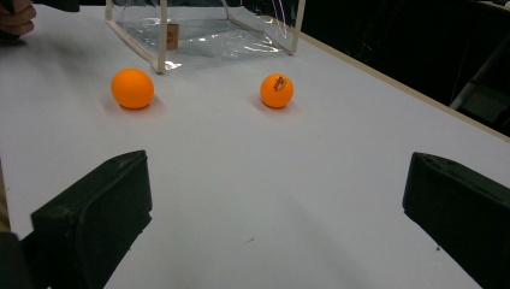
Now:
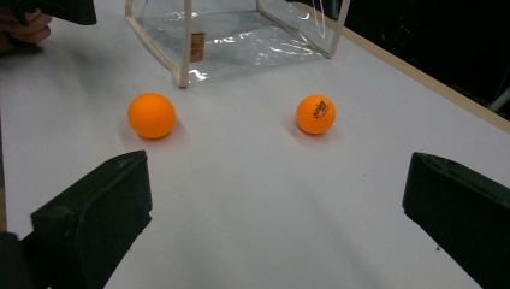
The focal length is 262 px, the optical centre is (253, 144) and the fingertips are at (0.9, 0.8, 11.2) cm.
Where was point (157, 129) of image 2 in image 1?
[138, 100]
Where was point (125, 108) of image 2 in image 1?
[108, 82]
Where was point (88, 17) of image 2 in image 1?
[72, 6]
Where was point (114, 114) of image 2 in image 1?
[97, 91]
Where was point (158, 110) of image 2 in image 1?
[138, 82]
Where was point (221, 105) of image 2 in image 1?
[195, 86]
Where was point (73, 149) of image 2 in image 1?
[60, 117]
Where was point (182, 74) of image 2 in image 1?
[159, 61]
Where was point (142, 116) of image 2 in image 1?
[124, 86]
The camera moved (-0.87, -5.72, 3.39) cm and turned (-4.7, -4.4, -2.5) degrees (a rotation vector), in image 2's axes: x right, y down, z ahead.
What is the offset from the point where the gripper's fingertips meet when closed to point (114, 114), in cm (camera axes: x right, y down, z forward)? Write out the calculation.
Same point in image 1: (97, 91)
Lens distortion: small
Without the rotation = (97, 91) rotated by (4.7, 4.4, 2.5) degrees = (123, 65)
Parallax in y = 65 - 114 = -49 px
Pixels from centre = 65 - 144 = -79 px
Depth = (focal length · move down - pixels from centre · move ahead) / parallax = (262 · (-5.72) - (-79) · 3.39) / (-49) = (-1498.64 - (-267.81)) / (-49) = -1230.83 / (-49) = 25.1 cm
Right of the camera = (x - centre x) · depth / focal length = (114 - 253) · 25.1 / 262 = -13.3 cm
Down from the camera = (y - centre y) · depth / focal length = (114 - 144) · 25.1 / 262 = -2.9 cm
From the fingertips = (right, down, depth) - fingertips = (-13.3, -2.9, 25.1) - (0.9, 0.8, 11.2) = (-14.2, -3.7, 13.9) cm
Would the fingertips close on that exact spot? no
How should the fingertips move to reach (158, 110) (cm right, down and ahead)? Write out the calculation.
Same point in image 1: (138, 82)
Lens distortion: small
Without the rotation = (138, 82) rotated by (4.7, 4.4, 2.5) degrees = (162, 56)
Parallax in y = 56 - 110 = -54 px
Pixels from centre = 56 - 144 = -88 px
Depth = (focal length · move down - pixels from centre · move ahead) / parallax = (262 · (-5.72) - (-88) · 3.39) / (-54) = (-1498.64 - (-298.32)) / (-54) = -1200.32 / (-54) = 22.2 cm
Right of the camera = (x - centre x) · depth / focal length = (158 - 253) · 22.2 / 262 = -8.0 cm
Down from the camera = (y - centre y) · depth / focal length = (110 - 144) · 22.2 / 262 = -2.9 cm
From the fingertips = (right, down, depth) - fingertips = (-8.0, -2.9, 22.2) - (0.9, 0.8, 11.2) = (-8.9, -3.7, 11.0) cm
Would the fingertips close on that exact spot? no
